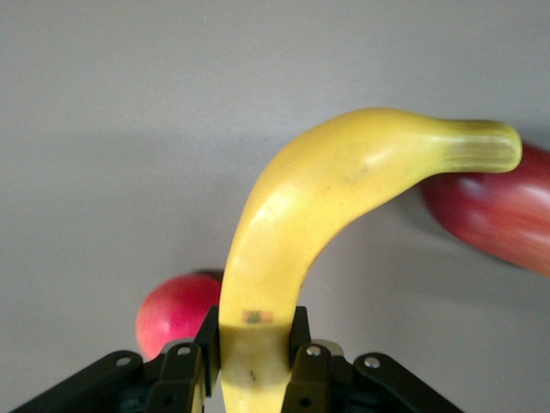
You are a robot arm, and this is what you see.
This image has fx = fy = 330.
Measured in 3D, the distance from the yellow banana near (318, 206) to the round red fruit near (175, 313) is eighteen centimetres.
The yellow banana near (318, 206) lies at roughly twelve centimetres from the camera.
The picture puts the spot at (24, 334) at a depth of forty-two centimetres.
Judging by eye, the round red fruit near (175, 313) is twenty-five centimetres from the camera.
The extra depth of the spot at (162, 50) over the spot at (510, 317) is five centimetres.
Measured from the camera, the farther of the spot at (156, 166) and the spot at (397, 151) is the spot at (156, 166).
